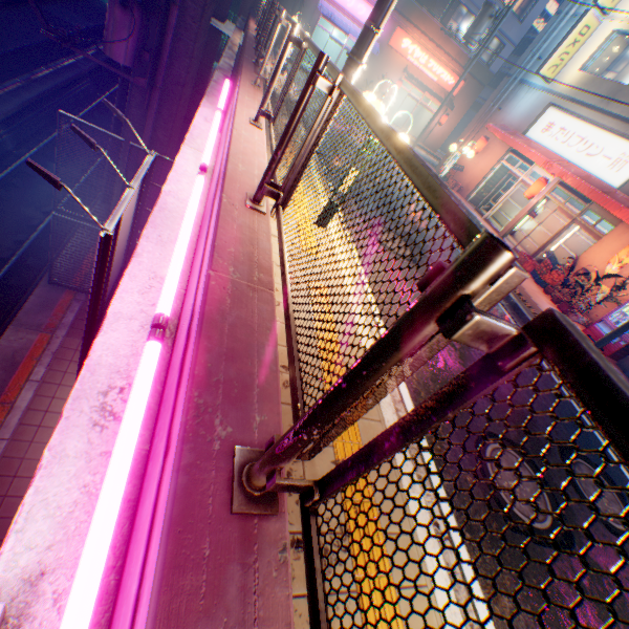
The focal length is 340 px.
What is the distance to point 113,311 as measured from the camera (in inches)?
99.7

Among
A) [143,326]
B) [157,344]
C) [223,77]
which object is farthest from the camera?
[223,77]

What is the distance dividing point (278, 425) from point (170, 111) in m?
11.8

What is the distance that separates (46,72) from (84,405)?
2368 cm

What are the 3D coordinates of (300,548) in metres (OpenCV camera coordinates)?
(-0.10, 1.61, 2.31)

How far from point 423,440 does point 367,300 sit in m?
2.44

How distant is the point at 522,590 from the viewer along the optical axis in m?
3.29

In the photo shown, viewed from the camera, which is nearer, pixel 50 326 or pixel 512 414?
pixel 512 414

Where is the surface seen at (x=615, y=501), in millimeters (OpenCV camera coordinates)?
(4760, 2960, 5363)

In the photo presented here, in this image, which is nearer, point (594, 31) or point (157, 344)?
point (157, 344)

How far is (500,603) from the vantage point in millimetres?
3076

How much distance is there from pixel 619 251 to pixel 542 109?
8.73 metres

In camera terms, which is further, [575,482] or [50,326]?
[50,326]

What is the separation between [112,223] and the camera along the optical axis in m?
4.01

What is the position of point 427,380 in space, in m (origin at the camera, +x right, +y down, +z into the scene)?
(1.65, 0.97, 4.96)

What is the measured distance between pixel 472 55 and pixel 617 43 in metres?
6.00

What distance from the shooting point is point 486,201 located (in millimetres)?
19240

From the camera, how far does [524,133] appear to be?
16.8 m

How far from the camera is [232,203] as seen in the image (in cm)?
298

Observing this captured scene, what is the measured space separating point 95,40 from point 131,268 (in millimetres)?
31821

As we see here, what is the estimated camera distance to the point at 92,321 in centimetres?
478

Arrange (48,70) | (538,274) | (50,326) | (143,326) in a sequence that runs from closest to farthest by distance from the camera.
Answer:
(143,326)
(50,326)
(538,274)
(48,70)

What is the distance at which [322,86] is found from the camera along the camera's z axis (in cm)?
251
